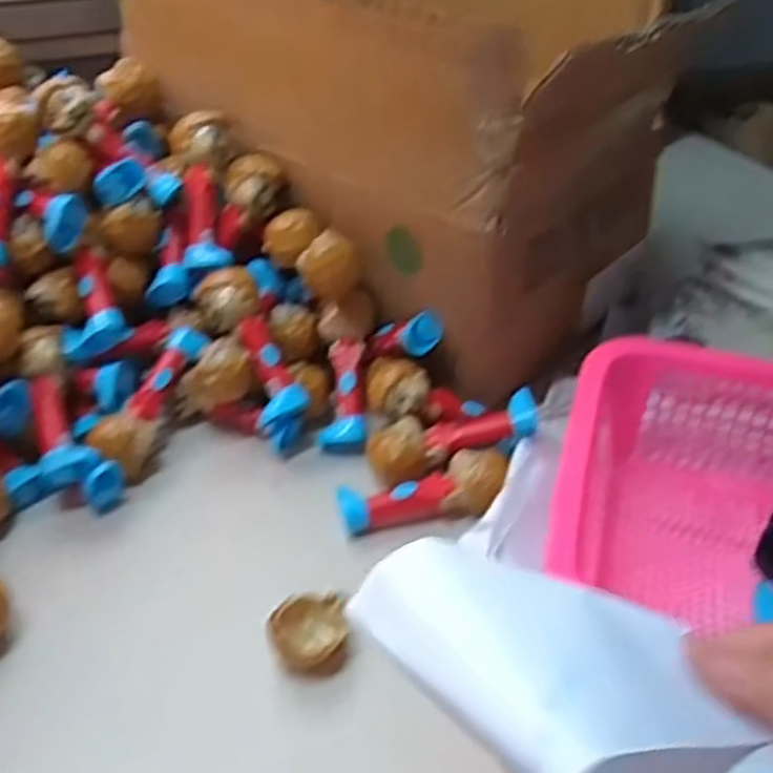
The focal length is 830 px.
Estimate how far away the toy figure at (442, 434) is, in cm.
61.3
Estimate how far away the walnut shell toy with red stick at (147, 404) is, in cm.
62.9
